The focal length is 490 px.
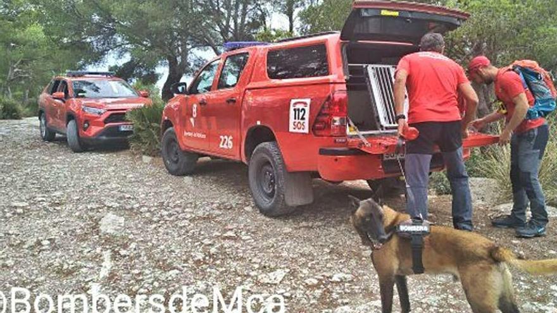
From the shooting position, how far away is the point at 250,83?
582 cm

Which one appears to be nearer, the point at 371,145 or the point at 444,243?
the point at 444,243

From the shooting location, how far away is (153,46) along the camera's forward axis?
19.6 metres

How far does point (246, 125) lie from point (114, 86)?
7.00m

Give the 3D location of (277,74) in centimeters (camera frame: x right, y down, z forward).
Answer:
(-1, -91, 551)

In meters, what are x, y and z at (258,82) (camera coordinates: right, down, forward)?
(-0.23, -0.85, 5.69)

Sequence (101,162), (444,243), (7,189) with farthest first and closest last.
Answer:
(101,162), (7,189), (444,243)

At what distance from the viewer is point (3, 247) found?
4844mm

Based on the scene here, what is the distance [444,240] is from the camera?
2932mm

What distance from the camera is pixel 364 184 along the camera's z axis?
288 inches

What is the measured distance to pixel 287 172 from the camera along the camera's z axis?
525cm

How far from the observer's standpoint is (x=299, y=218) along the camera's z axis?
5566 mm

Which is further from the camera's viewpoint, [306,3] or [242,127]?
[306,3]

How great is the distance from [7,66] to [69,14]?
12.4 m

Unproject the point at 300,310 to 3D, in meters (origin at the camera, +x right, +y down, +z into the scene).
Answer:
(0.16, 1.12, 3.58)

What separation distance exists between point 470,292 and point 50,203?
5.46m

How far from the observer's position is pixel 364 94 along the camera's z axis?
575 centimetres

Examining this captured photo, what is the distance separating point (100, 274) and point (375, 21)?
11.2 ft

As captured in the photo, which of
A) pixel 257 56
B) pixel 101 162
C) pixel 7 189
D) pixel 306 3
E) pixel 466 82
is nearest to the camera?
pixel 466 82

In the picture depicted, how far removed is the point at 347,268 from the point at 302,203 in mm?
1176

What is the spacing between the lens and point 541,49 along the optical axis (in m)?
9.49

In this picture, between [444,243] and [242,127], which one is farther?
[242,127]

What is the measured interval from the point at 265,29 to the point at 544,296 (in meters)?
13.0
